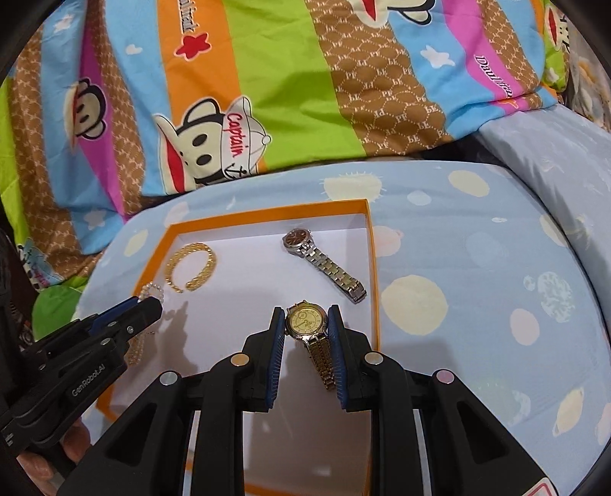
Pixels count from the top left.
range to the surface at x=268, y=101 ... 31.7 centimeters
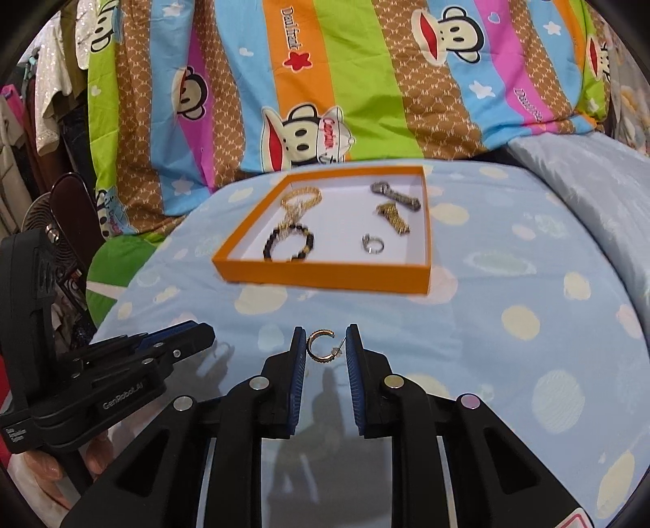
range to the surface at x=121, y=232 ... 49.8 centimeters
